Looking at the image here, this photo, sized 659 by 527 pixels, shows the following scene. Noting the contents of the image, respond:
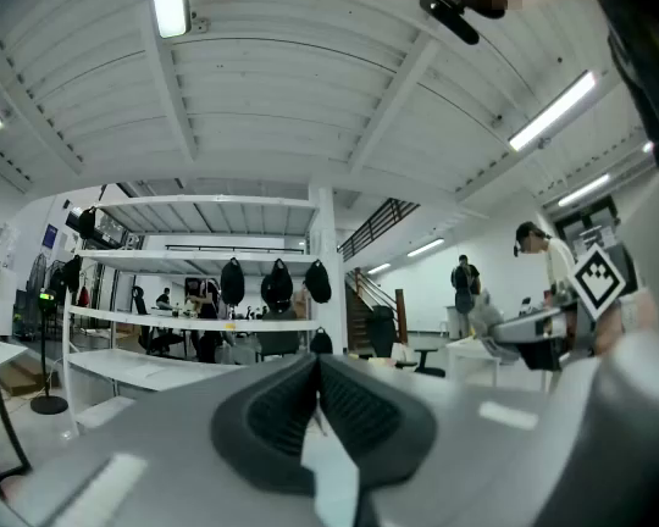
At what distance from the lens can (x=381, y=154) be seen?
223.4 cm

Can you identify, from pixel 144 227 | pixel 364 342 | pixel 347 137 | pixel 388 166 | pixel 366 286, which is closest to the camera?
pixel 144 227

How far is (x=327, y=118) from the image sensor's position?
1.694 m

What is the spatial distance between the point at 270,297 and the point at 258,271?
49.0cm

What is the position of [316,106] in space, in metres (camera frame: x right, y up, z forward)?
(-0.104, 1.608, 1.538)

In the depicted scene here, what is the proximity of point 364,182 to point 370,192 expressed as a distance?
0.206 m

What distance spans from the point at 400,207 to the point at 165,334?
17.935 ft

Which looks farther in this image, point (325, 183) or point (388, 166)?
point (388, 166)

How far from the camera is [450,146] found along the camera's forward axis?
203.3 centimetres

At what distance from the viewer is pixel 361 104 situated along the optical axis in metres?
1.529

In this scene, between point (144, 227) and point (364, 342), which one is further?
point (364, 342)

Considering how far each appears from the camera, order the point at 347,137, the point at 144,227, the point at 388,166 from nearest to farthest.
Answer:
the point at 144,227 < the point at 347,137 < the point at 388,166

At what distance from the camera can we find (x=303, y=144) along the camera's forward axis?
78.97 inches

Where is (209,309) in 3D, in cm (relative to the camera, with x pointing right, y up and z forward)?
(-179.1, -69.5, 238.0)

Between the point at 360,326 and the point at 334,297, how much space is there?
3.124 metres

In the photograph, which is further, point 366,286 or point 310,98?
point 366,286

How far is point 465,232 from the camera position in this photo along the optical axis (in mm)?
3932

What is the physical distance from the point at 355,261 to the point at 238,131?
5.340 m

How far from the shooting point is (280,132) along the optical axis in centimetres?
178.7

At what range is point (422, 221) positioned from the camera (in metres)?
4.182

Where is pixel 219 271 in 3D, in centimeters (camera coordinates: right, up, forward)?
(-97.7, -7.1, 146.2)

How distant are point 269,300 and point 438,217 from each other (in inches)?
171.01

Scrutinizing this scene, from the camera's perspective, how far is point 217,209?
4.222ft
